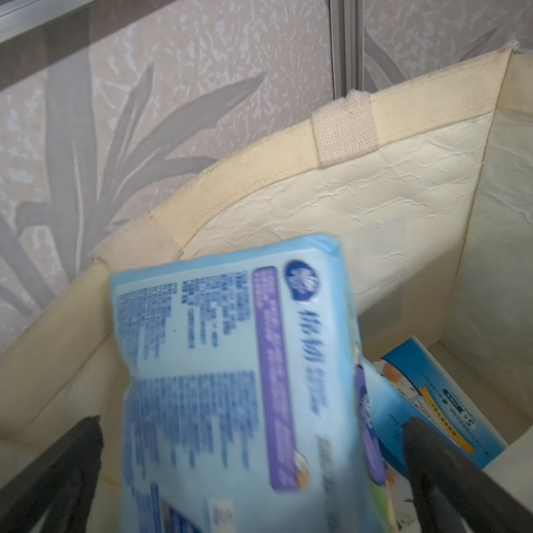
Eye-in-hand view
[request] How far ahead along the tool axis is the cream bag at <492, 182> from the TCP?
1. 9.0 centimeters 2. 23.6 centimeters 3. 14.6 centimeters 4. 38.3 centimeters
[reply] 3
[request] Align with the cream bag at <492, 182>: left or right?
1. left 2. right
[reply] 2
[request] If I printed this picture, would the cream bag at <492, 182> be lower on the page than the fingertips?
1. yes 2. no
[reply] 2
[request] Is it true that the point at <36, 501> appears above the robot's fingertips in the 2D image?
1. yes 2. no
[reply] 2
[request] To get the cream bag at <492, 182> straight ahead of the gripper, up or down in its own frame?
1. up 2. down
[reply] 1
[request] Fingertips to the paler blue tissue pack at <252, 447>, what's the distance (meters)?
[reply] 0.006 meters.
